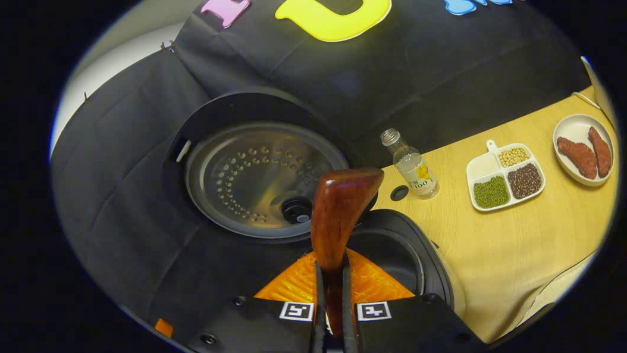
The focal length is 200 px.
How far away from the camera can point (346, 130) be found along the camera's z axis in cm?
60.5

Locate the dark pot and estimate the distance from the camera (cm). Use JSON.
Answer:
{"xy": [406, 255], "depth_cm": 17.3}

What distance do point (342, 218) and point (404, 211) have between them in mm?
391

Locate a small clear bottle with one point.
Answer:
[412,164]

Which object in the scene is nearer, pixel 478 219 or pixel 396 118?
pixel 478 219

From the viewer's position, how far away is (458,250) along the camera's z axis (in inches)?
9.25

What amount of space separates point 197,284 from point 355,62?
100.7 centimetres

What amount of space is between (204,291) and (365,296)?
75.2cm

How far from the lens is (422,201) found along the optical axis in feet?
1.29

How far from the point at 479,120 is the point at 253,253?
0.96m

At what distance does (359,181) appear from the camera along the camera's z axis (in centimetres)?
8.6

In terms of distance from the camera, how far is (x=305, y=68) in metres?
0.52

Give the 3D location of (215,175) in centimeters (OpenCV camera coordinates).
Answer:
(-10.2, 0.0, 17.8)

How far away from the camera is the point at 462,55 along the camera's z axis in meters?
0.30

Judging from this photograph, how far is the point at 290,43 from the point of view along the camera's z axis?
0.47 meters

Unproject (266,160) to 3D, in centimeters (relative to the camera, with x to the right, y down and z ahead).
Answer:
(-4.4, -1.7, 17.6)

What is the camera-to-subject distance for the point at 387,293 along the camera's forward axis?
0.08 metres

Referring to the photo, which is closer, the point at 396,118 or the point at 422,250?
the point at 422,250

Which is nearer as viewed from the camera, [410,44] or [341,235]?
[341,235]
